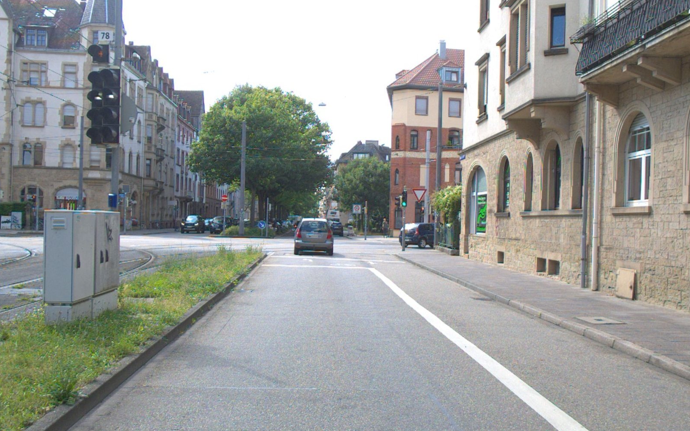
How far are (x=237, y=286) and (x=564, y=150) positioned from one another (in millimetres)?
9392

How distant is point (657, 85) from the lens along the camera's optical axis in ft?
44.6

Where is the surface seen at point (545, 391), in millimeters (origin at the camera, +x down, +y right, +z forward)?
(1597, 1909, 6668)

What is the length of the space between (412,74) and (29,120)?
3716 cm

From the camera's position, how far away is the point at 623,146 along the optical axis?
1557cm

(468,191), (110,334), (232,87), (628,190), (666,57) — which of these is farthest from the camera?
(232,87)

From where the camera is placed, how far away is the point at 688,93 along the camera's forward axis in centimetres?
1273

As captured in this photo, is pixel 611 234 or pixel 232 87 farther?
pixel 232 87

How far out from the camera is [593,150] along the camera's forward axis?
16.9 metres

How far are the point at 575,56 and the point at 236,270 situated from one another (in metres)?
10.2

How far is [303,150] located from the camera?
75971 millimetres

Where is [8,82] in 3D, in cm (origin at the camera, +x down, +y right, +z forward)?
(-1147, -3040, 6207)

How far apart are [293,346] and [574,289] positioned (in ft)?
32.3

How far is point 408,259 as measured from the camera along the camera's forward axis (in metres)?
29.4

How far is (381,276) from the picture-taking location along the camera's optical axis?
19.4 metres

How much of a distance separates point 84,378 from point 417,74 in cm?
6710

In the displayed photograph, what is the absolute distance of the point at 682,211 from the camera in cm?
1284

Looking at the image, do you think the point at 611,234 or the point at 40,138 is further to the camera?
the point at 40,138

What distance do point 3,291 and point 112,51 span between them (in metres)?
5.20

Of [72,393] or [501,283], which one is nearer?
[72,393]

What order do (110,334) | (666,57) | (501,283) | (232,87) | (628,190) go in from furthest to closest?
(232,87) → (501,283) → (628,190) → (666,57) → (110,334)

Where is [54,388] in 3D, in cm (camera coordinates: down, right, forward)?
(129, -228, 540)

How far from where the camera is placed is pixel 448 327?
34.4 feet
